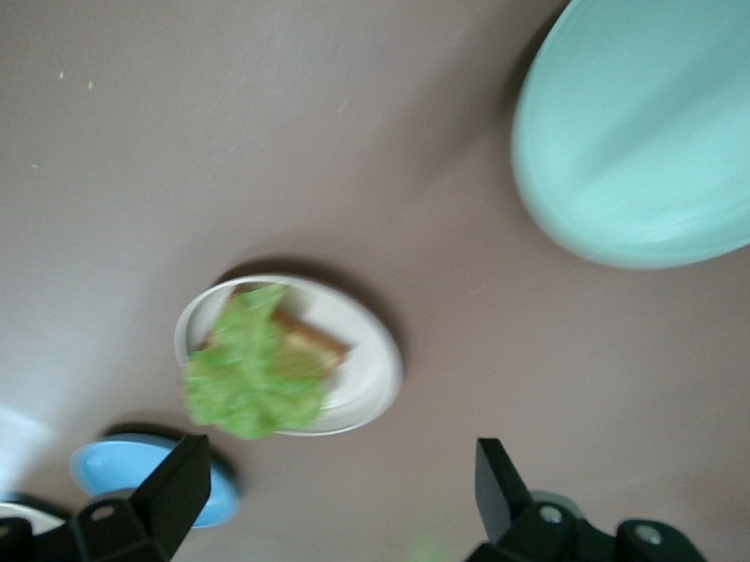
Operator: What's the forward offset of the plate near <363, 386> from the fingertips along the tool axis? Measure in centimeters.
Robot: 26.2
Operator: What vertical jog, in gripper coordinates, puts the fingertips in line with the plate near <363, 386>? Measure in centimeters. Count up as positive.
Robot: -7.0
